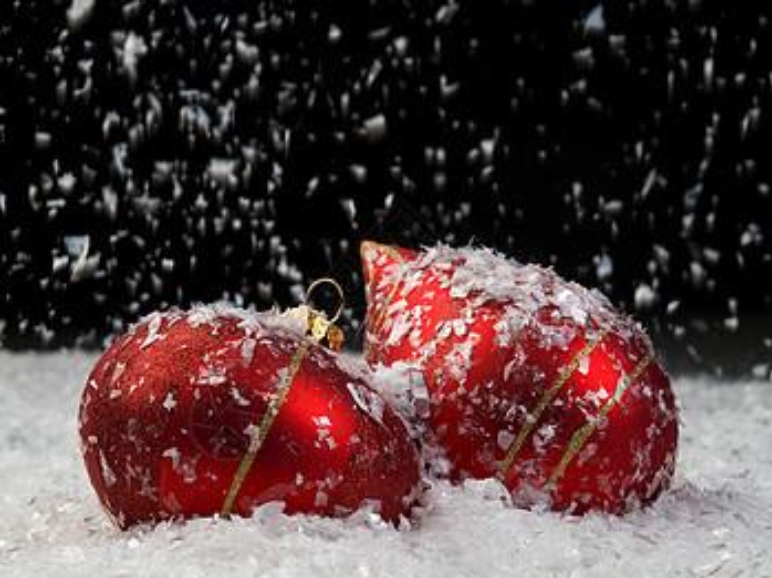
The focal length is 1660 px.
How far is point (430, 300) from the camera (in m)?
0.38
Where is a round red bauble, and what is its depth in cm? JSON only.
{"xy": [240, 424], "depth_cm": 34.8}
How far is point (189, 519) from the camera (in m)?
0.35
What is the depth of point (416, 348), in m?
0.38
